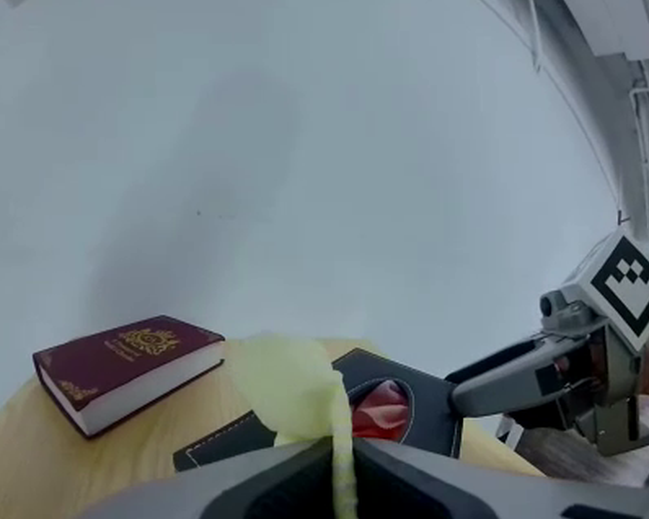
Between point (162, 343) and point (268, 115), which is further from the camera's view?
point (268, 115)

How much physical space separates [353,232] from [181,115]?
40.7cm

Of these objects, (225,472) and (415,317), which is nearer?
(225,472)

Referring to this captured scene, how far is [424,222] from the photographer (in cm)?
61.9

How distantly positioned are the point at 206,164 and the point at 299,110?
0.701 feet

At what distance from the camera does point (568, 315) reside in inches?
5.57

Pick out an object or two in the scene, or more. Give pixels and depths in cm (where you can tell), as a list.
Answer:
- box (413, 384)
- cloth (292, 377): 10.4 cm

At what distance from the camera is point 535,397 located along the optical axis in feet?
0.399

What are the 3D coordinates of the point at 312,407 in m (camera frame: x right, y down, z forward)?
(-0.006, 0.064, 0.095)

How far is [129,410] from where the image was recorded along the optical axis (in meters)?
0.196

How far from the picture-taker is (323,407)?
95 millimetres

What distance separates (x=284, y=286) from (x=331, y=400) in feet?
1.322

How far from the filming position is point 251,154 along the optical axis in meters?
0.463

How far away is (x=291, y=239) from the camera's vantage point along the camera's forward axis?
49.4 centimetres

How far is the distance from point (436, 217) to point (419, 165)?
14.1 centimetres

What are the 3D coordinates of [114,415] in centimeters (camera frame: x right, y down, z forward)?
(-22.3, 14.6, 17.9)

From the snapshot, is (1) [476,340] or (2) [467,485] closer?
(2) [467,485]

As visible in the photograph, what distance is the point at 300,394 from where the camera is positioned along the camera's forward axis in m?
0.099
